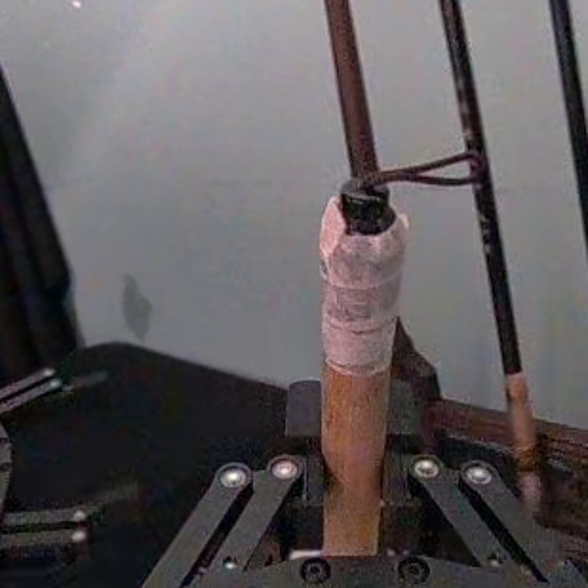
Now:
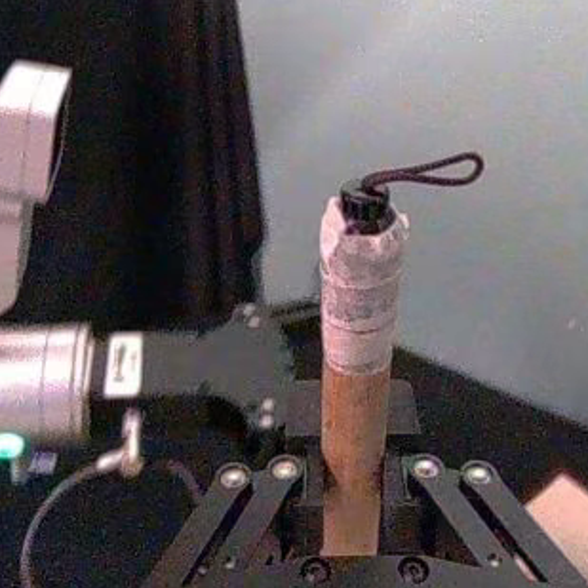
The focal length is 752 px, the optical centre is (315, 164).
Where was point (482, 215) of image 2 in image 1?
[256, 225]
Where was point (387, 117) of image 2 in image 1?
[152, 139]
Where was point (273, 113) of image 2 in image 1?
[49, 149]
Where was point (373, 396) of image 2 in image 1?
on the gripper
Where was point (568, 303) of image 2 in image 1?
hidden
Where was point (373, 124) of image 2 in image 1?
[142, 148]
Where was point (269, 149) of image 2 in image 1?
[54, 187]
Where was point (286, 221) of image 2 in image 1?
[86, 258]
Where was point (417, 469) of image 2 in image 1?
on the gripper
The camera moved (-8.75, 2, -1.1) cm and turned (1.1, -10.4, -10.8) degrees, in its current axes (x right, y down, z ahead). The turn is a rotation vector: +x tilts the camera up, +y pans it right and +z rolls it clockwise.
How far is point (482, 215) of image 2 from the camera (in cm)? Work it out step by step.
Same point in image 1: (256, 225)
Lens distortion: small
Corrected for the turn = (256, 225) rotated by (-1.1, 10.4, 10.8) degrees = (380, 240)
Shift in x = 380 - 482 = -102 px
Pixels from centre = 380 - 315 = 65 px
Depth = (focal length × move right - pixels from centre × move ahead) / shift = (752 × (-8.75) - 65 × (-1.1)) / (-102) = (-6580 - (-71.5)) / (-102) = -6508.5 / (-102) = 63.8 cm
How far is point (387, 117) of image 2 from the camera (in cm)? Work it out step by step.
Same point in image 1: (152, 139)
Lens distortion: small
Corrected for the turn = (152, 139) rotated by (-1.1, 10.4, 10.8) degrees = (296, 137)
Shift in x = 296 - 387 = -91 px
Pixels from centre = 296 - 315 = -19 px
Depth = (focal length × move right - pixels from centre × move ahead) / shift = (752 × (-8.75) - (-19) × (-1.1)) / (-91) = (-6580 - 20.9) / (-91) = -6600.9 / (-91) = 72.5 cm
